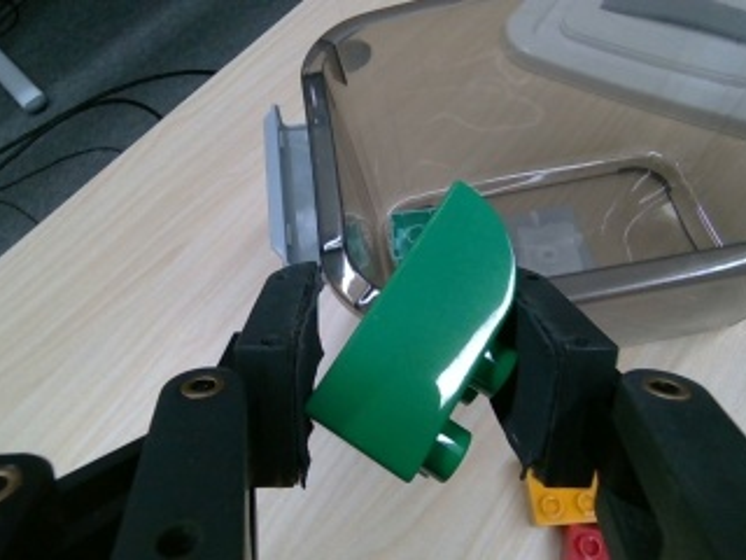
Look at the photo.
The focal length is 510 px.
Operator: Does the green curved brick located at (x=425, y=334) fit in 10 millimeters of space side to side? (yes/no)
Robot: no
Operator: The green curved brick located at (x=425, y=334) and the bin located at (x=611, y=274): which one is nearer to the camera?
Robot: Should be the green curved brick.
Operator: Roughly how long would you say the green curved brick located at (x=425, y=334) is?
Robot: 4.8 centimeters.
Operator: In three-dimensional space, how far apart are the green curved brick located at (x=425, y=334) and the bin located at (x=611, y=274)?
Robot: Around 10.3 centimeters, point to point.
